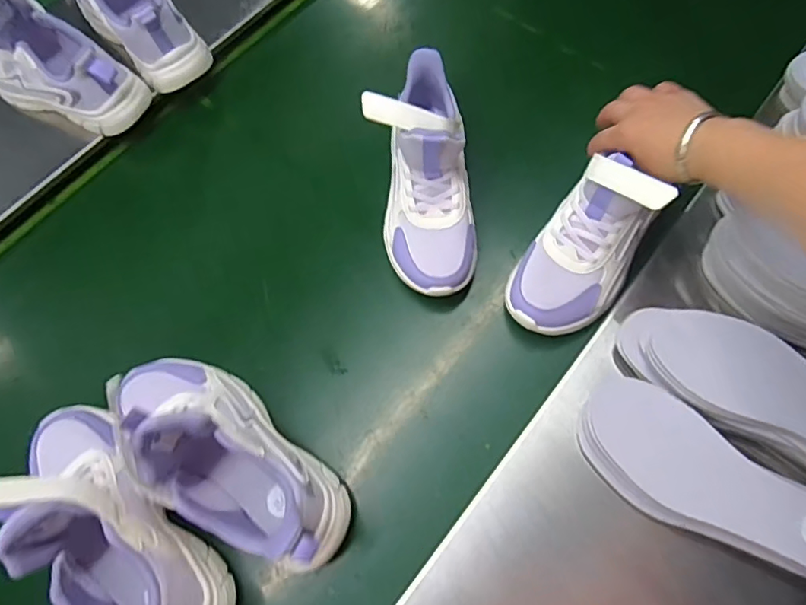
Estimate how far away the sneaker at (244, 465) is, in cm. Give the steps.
Opposite edges: (129, 371), (323, 565)
Actual size across the view ~ 22.2 cm
Size in pixels = sqrt((323 - 129)**2 + (565 - 371)**2) = 274 px
Focal length ~ 540 px
Distance from the camera = focal length * actual size / size in pixels = 540 * 22.2 / 274 = 43.8 cm
